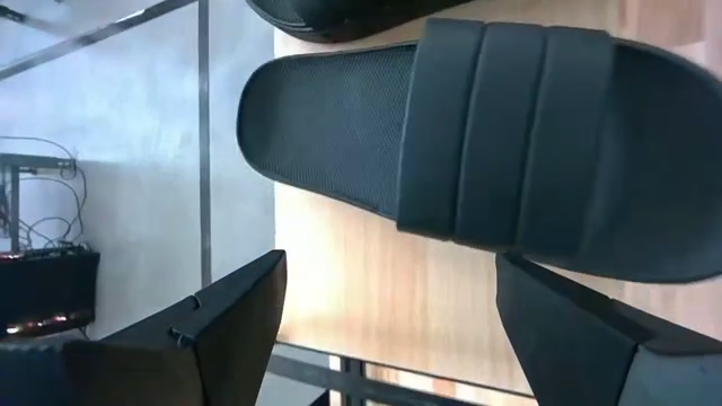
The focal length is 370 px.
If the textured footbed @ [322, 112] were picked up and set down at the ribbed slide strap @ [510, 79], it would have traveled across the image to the right.
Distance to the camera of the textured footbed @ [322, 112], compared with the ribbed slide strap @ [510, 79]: farther.
